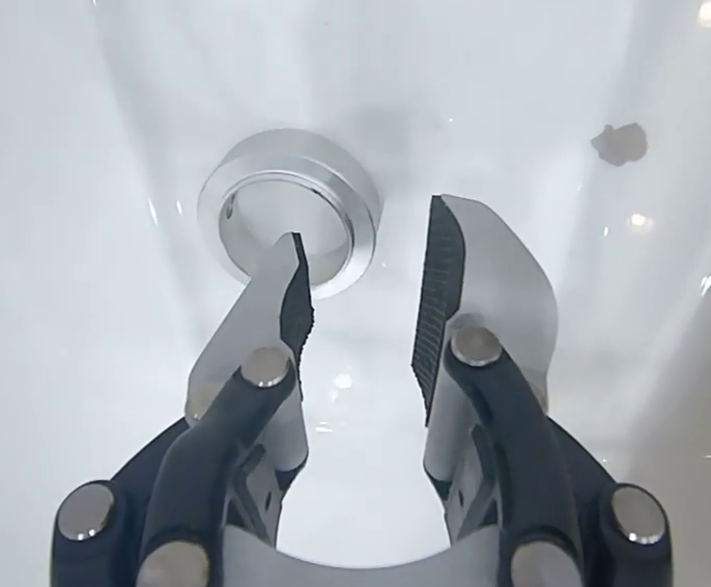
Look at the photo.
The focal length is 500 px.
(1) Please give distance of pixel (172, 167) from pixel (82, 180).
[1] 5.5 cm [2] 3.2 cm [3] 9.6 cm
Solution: [2] 3.2 cm
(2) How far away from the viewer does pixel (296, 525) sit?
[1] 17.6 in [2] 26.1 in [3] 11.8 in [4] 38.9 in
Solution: [3] 11.8 in
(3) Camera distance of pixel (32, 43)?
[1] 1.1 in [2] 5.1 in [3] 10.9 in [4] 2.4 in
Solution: [2] 5.1 in
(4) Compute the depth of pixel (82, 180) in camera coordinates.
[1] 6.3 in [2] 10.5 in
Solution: [1] 6.3 in
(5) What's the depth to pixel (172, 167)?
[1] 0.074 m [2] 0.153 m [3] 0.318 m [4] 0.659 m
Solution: [2] 0.153 m
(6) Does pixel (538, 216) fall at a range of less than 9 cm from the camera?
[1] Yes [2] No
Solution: [2] No
